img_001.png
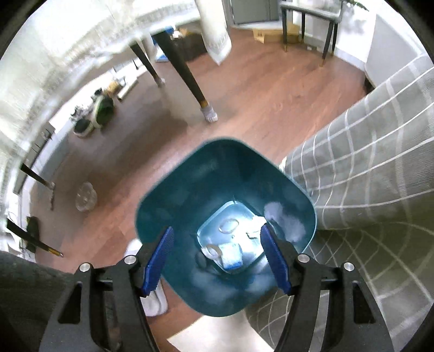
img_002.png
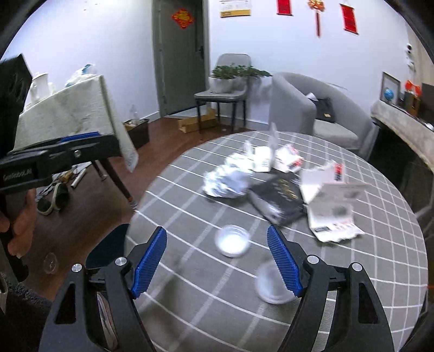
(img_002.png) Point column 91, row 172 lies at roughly 119.5 centimeters from the camera.
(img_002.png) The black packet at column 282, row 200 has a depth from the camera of 17.0 centimeters.
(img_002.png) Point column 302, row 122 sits 73.3 centimeters from the camera.
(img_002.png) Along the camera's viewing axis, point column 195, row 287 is 11.8 centimeters out.
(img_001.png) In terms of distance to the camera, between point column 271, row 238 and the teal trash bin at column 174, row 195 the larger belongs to the teal trash bin at column 174, row 195.
